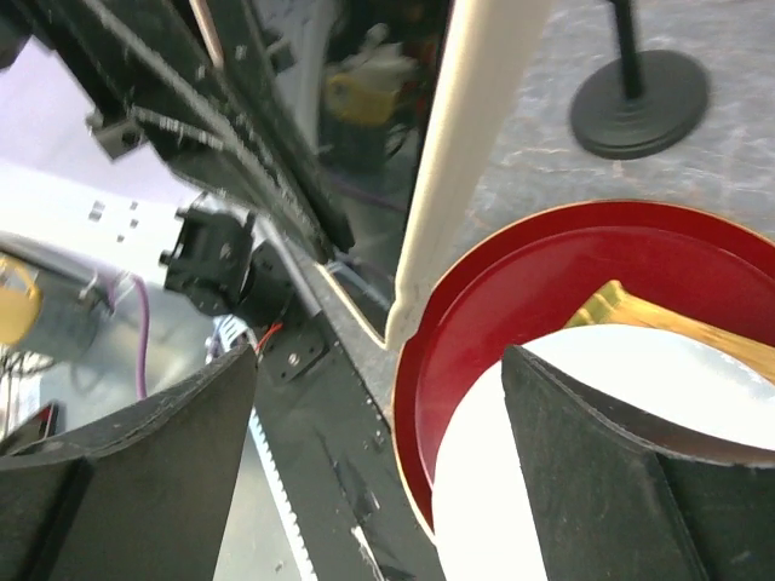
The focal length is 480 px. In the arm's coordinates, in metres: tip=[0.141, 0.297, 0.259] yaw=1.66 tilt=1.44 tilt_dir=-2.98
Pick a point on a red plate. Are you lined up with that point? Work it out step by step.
Red plate: pixel (684, 259)
Spot straight below the gripper: (550, 477)
Gap right in the picture ≈ 0.126 m
Gap up in the picture ≈ 0.138 m
Picture right, in the arm's axes = (cos(yaw), sin(yaw)) = (cos(1.66), sin(1.66)) = (-0.089, 0.996)
Picture up, in the arm's axes = (-sin(yaw), cos(yaw)) = (-0.996, -0.089)
Move = gap right × picture right + gap up × picture up = 0.126 × (-0.089, 0.996) + 0.138 × (-0.996, -0.089) = (-0.149, 0.113) m
Goal = tip + move = (0.141, 0.297) + (-0.149, 0.113) = (-0.008, 0.410) m
Length of the move = √((-0.149)² + 0.113²) = 0.187 m
Lined up (within 0.02 m)? 0.187 ≥ 0.02, so no
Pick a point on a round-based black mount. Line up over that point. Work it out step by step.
Round-based black mount: pixel (618, 127)
Spot straight below the gripper: (550, 477)
Gap right in the picture ≈ 0.115 m
Gap up in the picture ≈ 0.274 m
Picture right, in the arm's axes = (cos(yaw), sin(yaw)) = (cos(1.66), sin(1.66)) = (-0.089, 0.996)
Picture up, in the arm's axes = (-sin(yaw), cos(yaw)) = (-0.996, -0.089)
Move = gap right × picture right + gap up × picture up = 0.115 × (-0.089, 0.996) + 0.274 × (-0.996, -0.089) = (-0.283, 0.090) m
Goal = tip + move = (0.141, 0.297) + (-0.283, 0.090) = (-0.142, 0.387) m
Length of the move = √((-0.283)² + 0.090²) = 0.297 m
Lined up before moving (within 0.02 m)? 0.297 ≥ 0.02, so no
